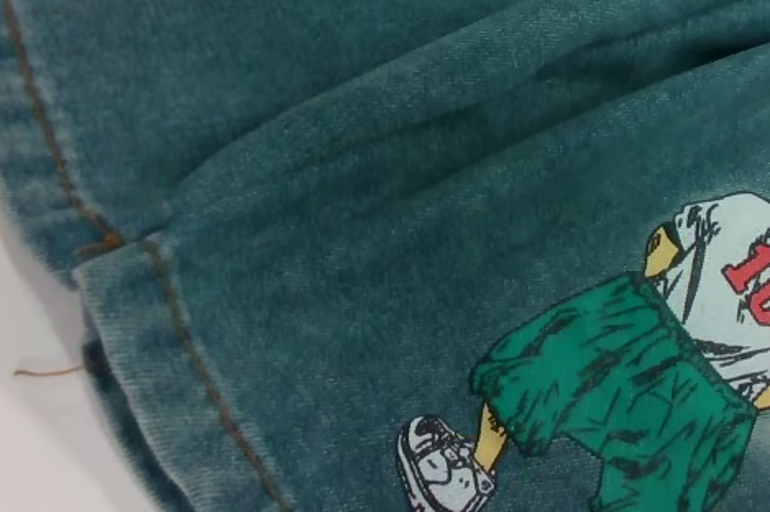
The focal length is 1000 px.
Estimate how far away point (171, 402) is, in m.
0.203
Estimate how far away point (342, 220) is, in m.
0.229
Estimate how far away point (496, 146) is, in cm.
25.6
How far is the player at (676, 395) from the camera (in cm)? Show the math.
Physical size ≈ 5.3 cm
Endpoints: (586, 294), (739, 465)
Size in pixels = √((739 − 586)² + (465 − 294)²) = 229 px
Distance = focal length × physical size / size in pixels = 1000 × 5.3 / 229 = 23.1 cm
